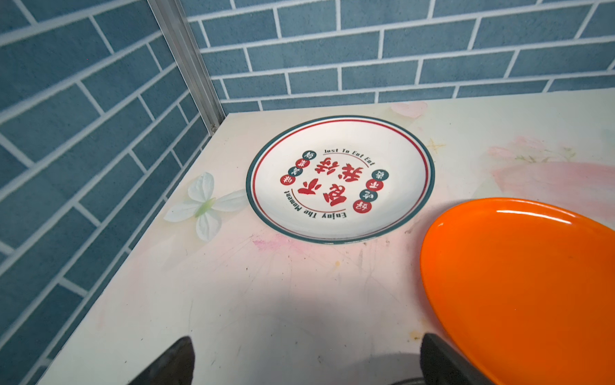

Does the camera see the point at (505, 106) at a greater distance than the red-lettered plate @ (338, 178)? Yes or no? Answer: yes
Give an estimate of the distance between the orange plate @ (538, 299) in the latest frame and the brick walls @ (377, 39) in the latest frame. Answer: 34.8 centimetres
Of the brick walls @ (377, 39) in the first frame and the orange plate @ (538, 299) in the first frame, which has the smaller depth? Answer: the orange plate
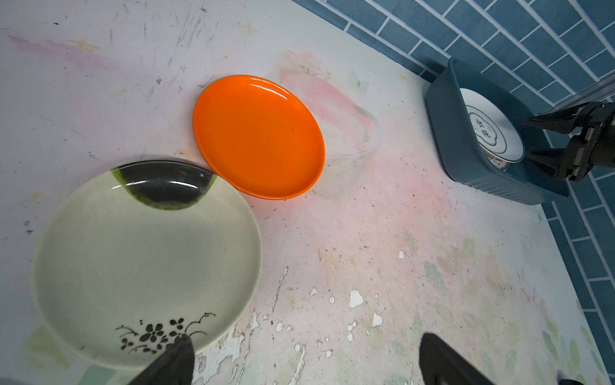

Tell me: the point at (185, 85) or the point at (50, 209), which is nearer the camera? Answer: the point at (50, 209)
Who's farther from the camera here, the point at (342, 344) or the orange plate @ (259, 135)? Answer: the orange plate @ (259, 135)
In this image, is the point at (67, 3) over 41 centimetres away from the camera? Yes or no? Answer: no
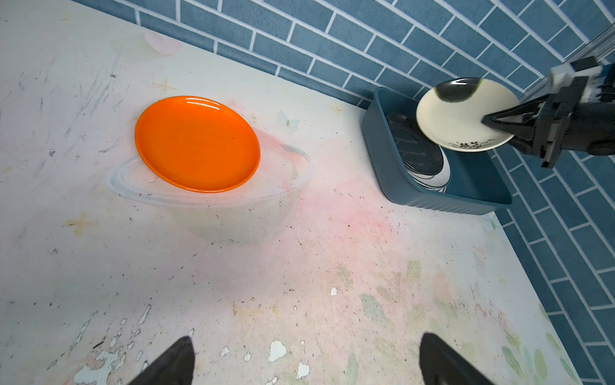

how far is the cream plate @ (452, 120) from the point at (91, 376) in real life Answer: 55.5 centimetres
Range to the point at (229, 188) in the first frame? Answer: 29.9 centimetres
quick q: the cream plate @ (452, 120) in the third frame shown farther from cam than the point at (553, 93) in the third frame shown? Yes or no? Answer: yes
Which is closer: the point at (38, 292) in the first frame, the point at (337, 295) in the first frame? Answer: the point at (337, 295) in the first frame
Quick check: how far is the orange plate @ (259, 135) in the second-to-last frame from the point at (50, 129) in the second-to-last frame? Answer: 17.5 centimetres
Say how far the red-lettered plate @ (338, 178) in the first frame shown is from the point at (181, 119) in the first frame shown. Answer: 30.5 centimetres
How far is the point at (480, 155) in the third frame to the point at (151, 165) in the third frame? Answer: 69.6 centimetres
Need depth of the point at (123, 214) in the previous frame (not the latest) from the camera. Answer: 18.9 centimetres
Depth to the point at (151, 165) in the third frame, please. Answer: 26.6 centimetres
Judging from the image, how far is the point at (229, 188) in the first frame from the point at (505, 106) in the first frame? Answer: 39.0 centimetres
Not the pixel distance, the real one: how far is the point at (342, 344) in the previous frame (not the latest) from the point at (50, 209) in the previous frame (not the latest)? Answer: 27.3 centimetres
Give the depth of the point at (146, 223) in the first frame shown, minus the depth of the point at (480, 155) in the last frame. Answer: -25.5 centimetres
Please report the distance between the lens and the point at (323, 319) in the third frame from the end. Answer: 17.0 centimetres
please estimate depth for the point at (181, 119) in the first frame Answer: 40.8 centimetres
